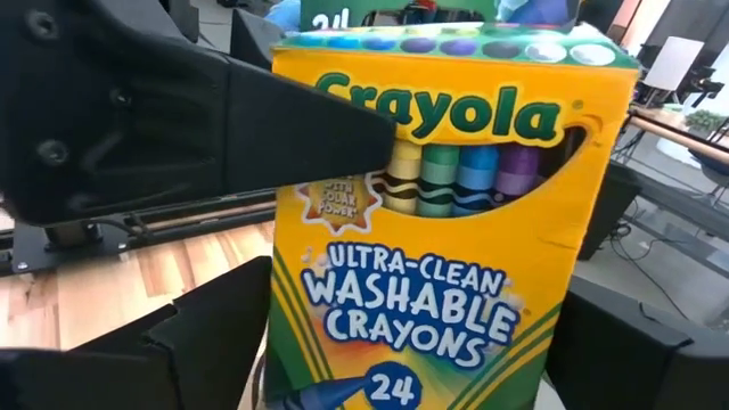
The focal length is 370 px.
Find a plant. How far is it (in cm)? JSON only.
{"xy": [702, 120], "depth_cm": 219.4}
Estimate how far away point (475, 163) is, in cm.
7.5
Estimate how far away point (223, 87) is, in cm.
7.2
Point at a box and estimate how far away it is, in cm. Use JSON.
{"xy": [426, 249], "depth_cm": 8.1}
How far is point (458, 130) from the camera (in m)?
0.073
